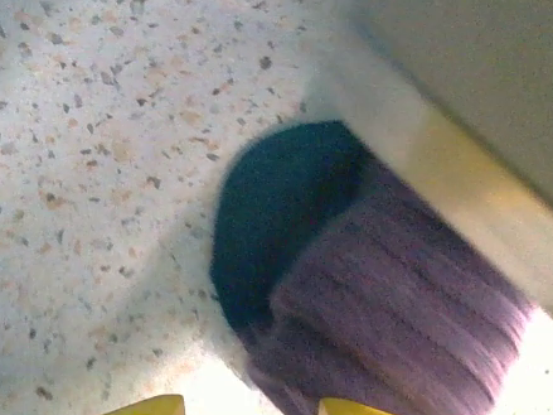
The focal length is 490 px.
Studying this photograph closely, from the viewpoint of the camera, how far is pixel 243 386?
5.34 inches

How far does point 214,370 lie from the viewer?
13.2 centimetres

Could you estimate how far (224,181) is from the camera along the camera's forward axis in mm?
134

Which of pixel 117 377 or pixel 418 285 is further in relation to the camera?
pixel 117 377

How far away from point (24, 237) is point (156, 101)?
47 mm

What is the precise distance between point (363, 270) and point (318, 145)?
1.82 inches

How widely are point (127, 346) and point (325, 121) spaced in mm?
83

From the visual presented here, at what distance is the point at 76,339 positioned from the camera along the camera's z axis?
0.117 m

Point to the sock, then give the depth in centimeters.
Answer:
[396,308], 9.8 centimeters

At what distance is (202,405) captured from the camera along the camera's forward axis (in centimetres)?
13.0

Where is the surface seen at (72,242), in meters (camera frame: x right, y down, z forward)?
(-0.050, 0.009, 0.117)

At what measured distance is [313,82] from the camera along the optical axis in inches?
5.76

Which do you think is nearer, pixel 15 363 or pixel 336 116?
pixel 15 363

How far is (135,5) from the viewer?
124 mm

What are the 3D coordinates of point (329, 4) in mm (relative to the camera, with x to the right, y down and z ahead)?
(15, -59, 149)

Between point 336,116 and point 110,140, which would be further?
point 336,116

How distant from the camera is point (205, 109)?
0.132 meters

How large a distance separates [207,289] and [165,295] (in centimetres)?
1.2
